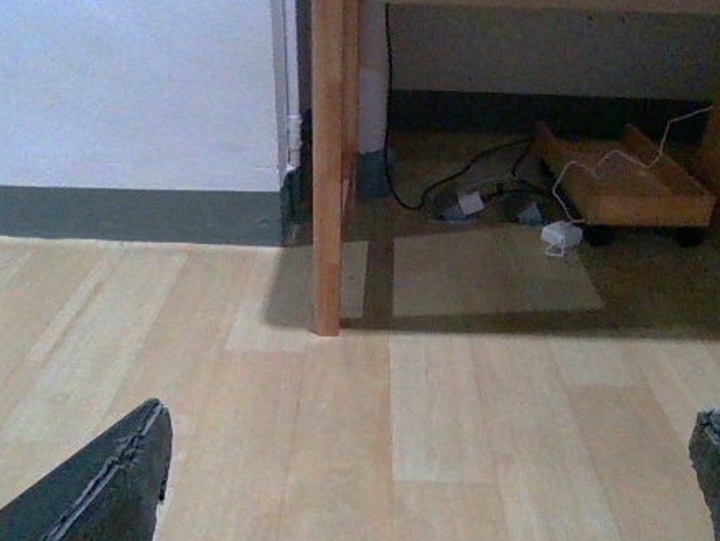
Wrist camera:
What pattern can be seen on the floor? It has a pattern of wood-look planks in slightly different pale tan shades.
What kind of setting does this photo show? Indoors, on the floor by a desk
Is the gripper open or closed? Open
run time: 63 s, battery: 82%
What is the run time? 63 s
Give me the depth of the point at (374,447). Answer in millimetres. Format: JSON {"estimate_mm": 804}
